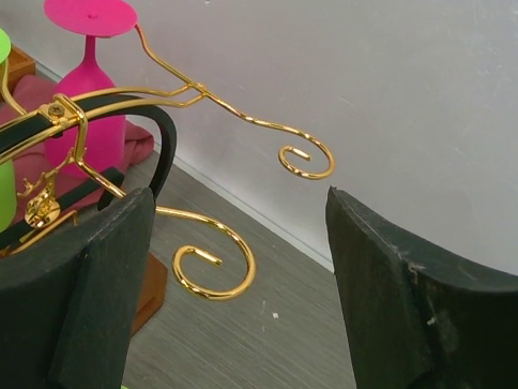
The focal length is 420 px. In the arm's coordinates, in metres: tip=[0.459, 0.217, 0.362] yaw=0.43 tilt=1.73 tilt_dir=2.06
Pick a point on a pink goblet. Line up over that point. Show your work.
Pink goblet: pixel (94, 14)
Where the gripper would land: below the picture
Offset right in the picture: about -0.107 m
Offset up in the picture: about 0.243 m
Picture right, in the arm's axes = (cos(yaw), sin(yaw)) = (cos(0.43), sin(0.43)) = (0.909, 0.417)
Picture up, in the arm's axes = (-sin(yaw), cos(yaw)) = (-0.417, 0.909)
Move = offset right * picture right + offset up * picture up = -0.107 * (0.909, 0.417) + 0.243 * (-0.417, 0.909) = (-0.199, 0.176) m
Goal = tip + move = (0.459, 0.217) + (-0.199, 0.176) = (0.260, 0.393) m
Distance to move = sqrt((-0.199)^2 + 0.176^2) = 0.266 m
Lined up to begin with (within 0.02 m)? 0.266 >= 0.02, so no
